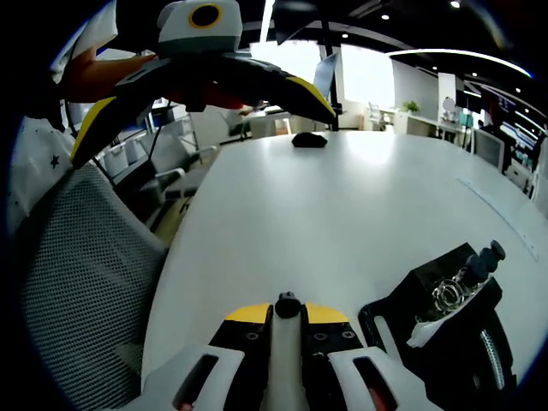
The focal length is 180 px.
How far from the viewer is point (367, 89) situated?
132.40 inches

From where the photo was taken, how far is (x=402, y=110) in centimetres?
289.1

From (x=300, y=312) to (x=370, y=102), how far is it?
15.495 ft

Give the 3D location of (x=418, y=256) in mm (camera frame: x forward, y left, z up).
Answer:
(145, -137, -37)

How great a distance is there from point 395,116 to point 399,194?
4.042m

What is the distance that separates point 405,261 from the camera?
0.470 ft

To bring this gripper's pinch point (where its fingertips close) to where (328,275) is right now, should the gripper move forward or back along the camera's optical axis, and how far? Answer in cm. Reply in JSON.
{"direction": "forward", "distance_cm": 2.2}

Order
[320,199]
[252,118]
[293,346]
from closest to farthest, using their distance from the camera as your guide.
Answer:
[293,346]
[320,199]
[252,118]

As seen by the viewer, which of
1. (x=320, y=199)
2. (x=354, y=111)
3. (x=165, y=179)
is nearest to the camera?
(x=320, y=199)

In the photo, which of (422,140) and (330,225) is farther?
(422,140)

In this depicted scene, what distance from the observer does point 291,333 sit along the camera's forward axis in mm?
110

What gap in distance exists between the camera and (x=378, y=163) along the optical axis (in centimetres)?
34.2

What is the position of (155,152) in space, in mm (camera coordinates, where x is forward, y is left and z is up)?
(1086, 986, 518)

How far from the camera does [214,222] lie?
22.5 cm

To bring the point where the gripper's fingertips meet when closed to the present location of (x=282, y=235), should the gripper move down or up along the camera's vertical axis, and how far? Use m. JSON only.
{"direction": "up", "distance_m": 0.045}

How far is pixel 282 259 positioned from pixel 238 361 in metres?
0.122

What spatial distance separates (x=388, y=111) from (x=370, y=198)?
4.213m

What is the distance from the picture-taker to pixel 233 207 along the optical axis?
247 mm

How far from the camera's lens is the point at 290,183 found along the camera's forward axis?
0.289 meters

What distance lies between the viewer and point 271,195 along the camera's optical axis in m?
0.263

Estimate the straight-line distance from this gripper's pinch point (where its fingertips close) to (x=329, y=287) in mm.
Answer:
36

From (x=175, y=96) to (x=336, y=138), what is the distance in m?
0.499

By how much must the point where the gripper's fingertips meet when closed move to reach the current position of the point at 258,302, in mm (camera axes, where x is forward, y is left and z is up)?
(7, 23, -4)

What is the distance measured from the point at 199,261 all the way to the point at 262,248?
0.069m

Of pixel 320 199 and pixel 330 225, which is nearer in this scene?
pixel 330 225

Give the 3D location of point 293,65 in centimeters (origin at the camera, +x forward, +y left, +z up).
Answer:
(294.0, -22.9, 340.3)

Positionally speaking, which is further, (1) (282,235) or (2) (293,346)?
(1) (282,235)
